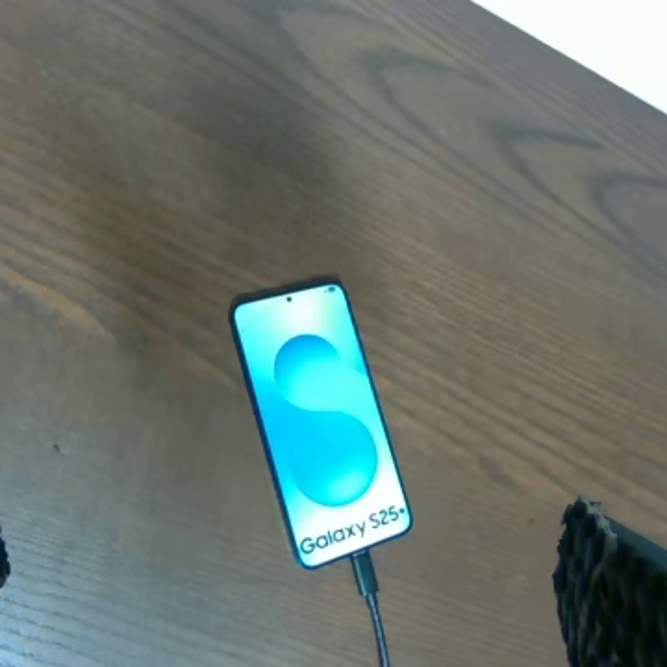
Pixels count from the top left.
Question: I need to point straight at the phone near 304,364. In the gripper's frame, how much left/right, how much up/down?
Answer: Move the gripper 1.1 centimeters to the right and 10.2 centimeters down.

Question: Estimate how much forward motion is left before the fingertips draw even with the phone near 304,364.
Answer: 24.5 centimeters.

